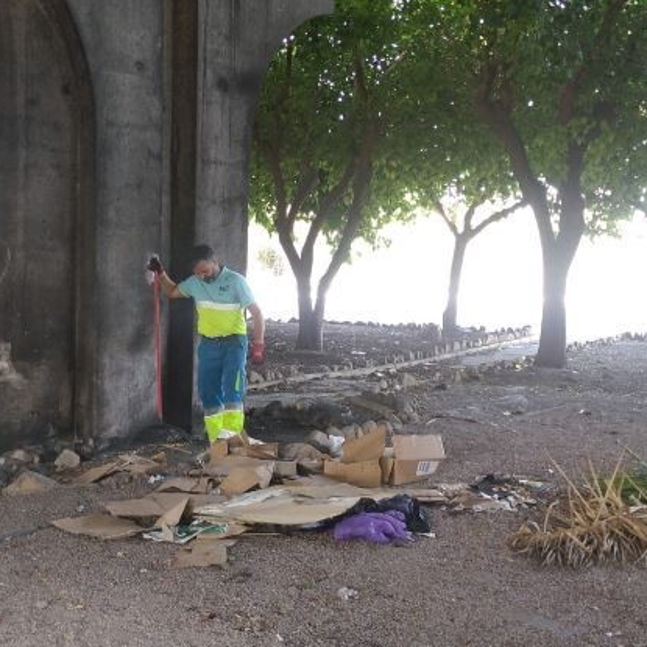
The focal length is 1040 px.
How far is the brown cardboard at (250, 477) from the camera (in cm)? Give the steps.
Edge pixels: (220, 485), (273, 473)
Real span: about 38.3 cm
Apparent span = sqrt((273 - 220)^2 + (485 - 473)^2) = 54 px
Depth = focal length * real span / apparent span = 1040 * 38.3 / 54 = 737.6 cm
